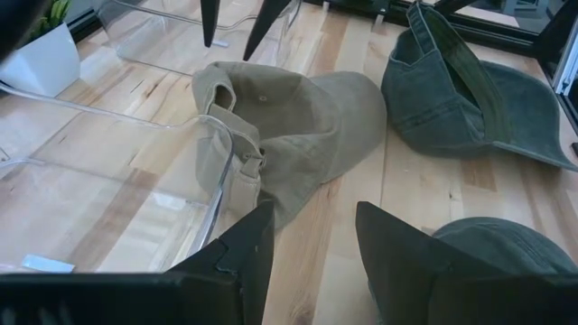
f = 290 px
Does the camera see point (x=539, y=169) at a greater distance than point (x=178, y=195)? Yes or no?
yes
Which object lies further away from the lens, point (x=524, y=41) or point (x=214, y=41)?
point (x=524, y=41)
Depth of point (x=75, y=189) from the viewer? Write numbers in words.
twenty-eight centimetres
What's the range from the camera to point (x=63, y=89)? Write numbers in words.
thirty-six centimetres
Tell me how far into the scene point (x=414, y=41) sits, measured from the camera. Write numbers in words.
thirty-five centimetres
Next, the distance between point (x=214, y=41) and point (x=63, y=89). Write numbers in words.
twenty-two centimetres
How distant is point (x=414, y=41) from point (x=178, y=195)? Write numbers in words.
thirty-two centimetres
